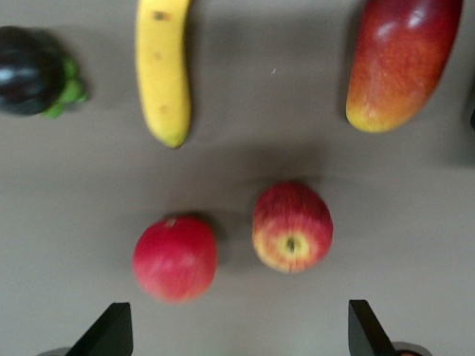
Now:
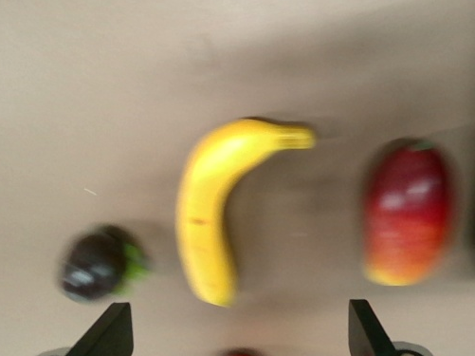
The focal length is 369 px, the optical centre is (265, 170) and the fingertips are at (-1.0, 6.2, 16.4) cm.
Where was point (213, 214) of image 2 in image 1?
[179, 9]
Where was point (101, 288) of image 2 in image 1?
[27, 99]
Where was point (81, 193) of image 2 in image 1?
out of view
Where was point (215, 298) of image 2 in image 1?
[163, 130]
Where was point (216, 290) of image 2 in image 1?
[166, 118]
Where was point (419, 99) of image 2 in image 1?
out of view
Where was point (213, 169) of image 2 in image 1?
out of view
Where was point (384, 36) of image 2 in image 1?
out of view
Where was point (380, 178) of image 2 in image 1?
out of view
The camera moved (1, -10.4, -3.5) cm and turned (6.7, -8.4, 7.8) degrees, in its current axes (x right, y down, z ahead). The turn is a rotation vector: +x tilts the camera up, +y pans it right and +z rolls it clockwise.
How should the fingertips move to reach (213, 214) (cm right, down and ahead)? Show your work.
Same point in image 1: (179, 9)
Lens distortion: small
Without the rotation = (179, 9) rotated by (-6.7, 8.4, -7.8) degrees = (220, 70)
Disparity in y = 70 - 214 = -144 px
Pixels from centre = 70 - 170 = -100 px
Depth = (focal length * move down - pixels from centre * move ahead) / disparity = (369 * (-10.4) - (-100) * (-3.5)) / (-144) = (-3837.6 - 350) / (-144) = -4187.6 / (-144) = 29.1 cm
Right of the camera = (x - centre x) * depth / focal length = (213 - 265) * 29.1 / 369 = -4.1 cm
Down from the camera = (y - centre y) * depth / focal length = (214 - 170) * 29.1 / 369 = 3.5 cm
Offset = (right, down, depth) - fingertips = (-4.1, 3.5, 29.1) - (-1.0, 6.2, 16.4) = (-3.1, -2.7, 12.7) cm
Between the fingers? no
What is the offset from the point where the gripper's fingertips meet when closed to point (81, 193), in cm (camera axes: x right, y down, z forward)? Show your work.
Same point in image 1: out of view, so can't triangulate
Depth by eye ≈ 33.5 cm
Right of the camera ≈ -16.9 cm
Down from the camera ≈ 2.1 cm
Offset = (right, down, depth) - fingertips = (-16.9, 2.1, 33.5) - (-1.0, 6.2, 16.4) = (-15.9, -4.1, 17.1) cm
Between the fingers? no
